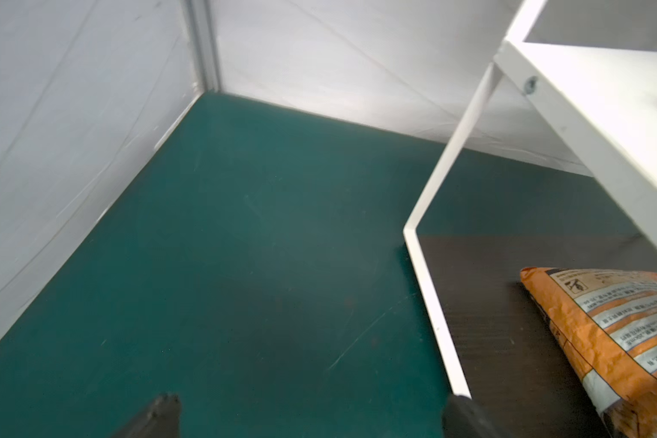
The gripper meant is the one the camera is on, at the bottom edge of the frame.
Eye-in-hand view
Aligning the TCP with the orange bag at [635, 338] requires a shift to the right.
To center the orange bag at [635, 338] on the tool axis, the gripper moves 210 millimetres to the right and 45 millimetres down.
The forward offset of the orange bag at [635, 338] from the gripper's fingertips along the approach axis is 80 millimetres.
